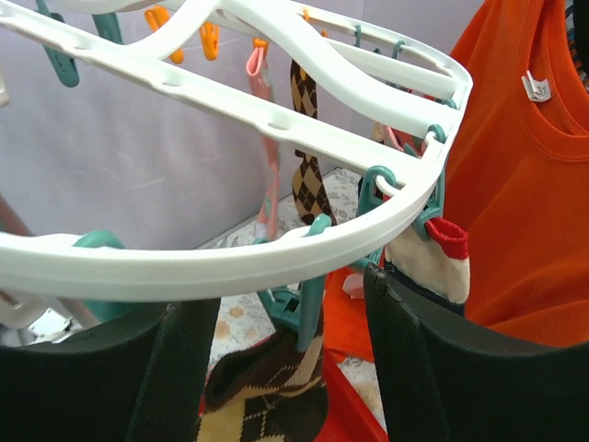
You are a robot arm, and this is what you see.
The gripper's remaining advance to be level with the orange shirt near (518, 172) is 18 cm.
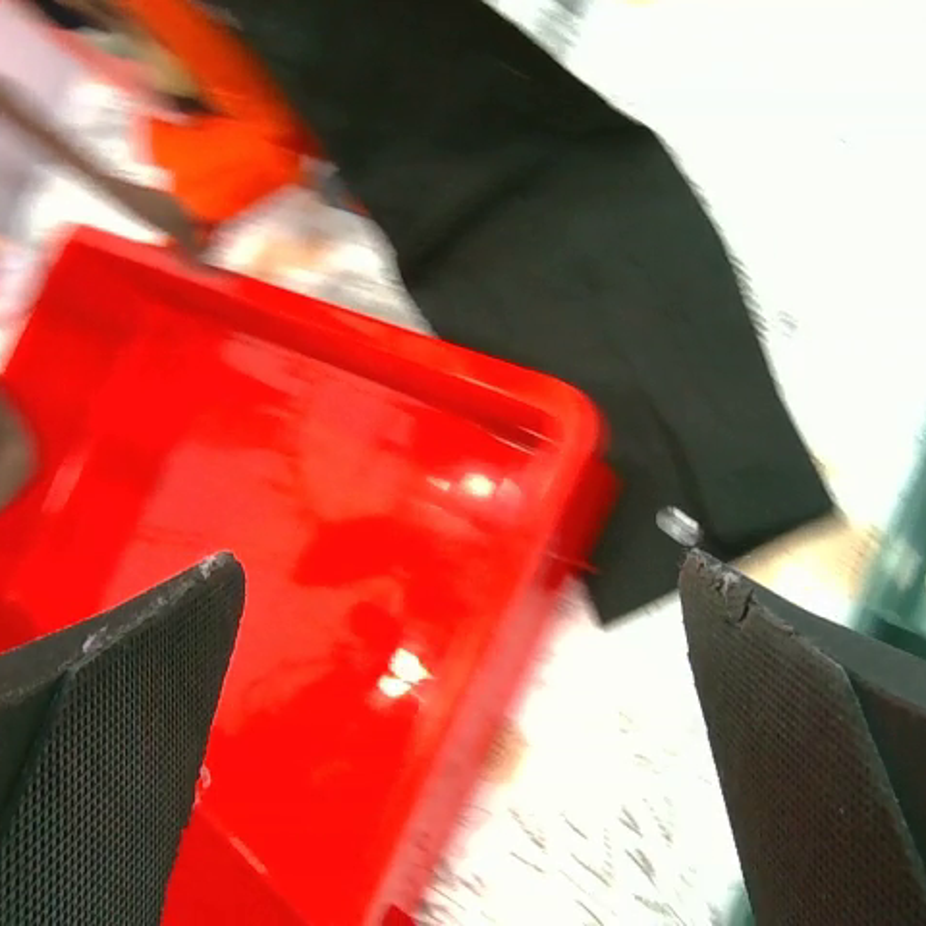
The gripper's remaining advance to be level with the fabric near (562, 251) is 25 cm.
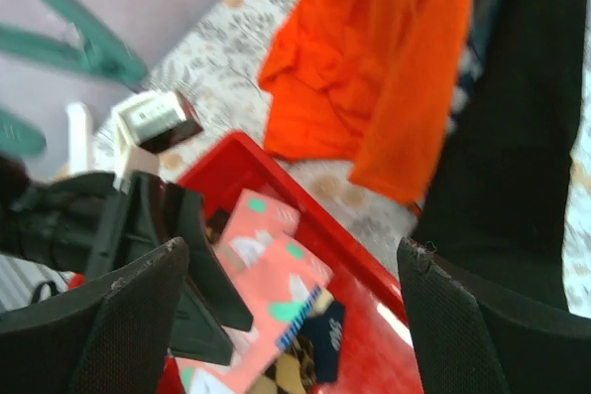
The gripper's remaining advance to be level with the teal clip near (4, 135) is 8 cm.
